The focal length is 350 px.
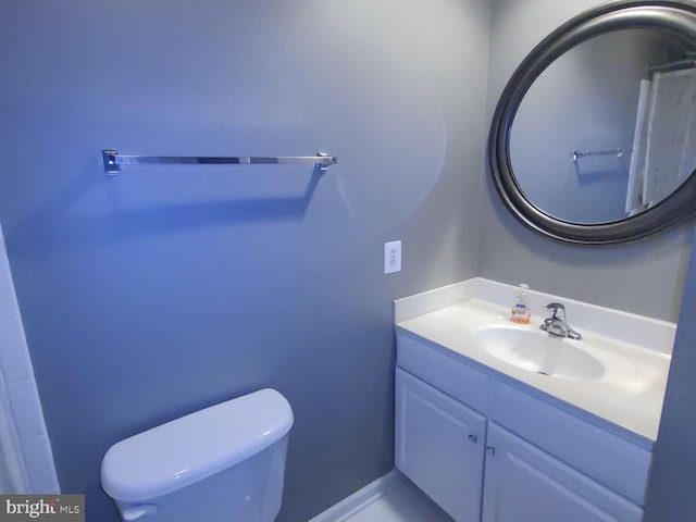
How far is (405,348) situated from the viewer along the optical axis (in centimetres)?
148

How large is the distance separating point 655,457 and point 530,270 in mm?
871

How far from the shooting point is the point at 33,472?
2.84 ft

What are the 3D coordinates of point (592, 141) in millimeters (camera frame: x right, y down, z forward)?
(905, -441, 1302)

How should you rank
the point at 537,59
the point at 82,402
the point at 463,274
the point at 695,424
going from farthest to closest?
the point at 463,274 → the point at 537,59 → the point at 82,402 → the point at 695,424

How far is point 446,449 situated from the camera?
52.6 inches

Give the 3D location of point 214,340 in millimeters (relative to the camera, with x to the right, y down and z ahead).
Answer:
(-412, 247, 1085)

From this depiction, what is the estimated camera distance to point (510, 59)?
59.6 inches

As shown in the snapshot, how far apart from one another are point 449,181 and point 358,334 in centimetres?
79

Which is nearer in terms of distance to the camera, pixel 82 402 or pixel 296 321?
pixel 82 402

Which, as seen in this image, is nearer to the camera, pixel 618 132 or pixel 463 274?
pixel 618 132

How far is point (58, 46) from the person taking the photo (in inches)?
30.6

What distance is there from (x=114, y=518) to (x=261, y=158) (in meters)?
1.11

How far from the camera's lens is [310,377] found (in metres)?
1.31

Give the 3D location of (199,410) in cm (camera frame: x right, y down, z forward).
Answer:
(-46, 46, 108)

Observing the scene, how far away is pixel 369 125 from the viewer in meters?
1.28

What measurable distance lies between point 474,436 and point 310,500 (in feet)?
2.35

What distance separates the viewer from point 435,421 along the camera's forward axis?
137cm

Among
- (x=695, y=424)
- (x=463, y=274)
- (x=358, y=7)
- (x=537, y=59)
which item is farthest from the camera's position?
(x=463, y=274)

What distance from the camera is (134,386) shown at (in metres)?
0.98

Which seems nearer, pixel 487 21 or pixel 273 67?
pixel 273 67

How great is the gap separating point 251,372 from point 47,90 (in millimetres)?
914

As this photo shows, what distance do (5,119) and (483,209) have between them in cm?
168
